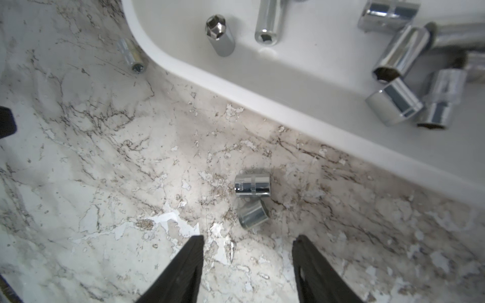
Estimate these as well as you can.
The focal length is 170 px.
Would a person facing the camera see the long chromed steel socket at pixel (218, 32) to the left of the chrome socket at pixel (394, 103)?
No.

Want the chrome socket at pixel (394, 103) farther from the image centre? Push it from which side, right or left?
Left.

